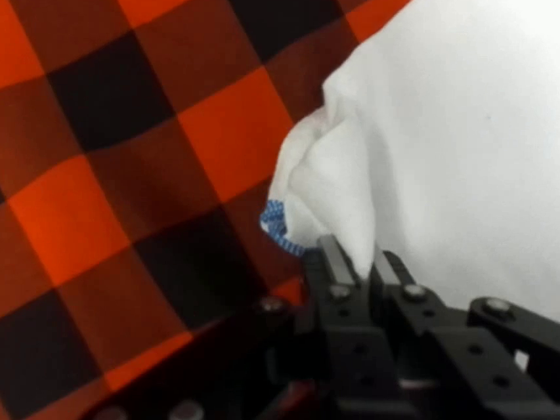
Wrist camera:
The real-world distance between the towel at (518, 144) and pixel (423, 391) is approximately 13 centimetres.
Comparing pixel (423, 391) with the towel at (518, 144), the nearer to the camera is pixel (423, 391).
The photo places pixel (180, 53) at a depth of 20 centimetres.
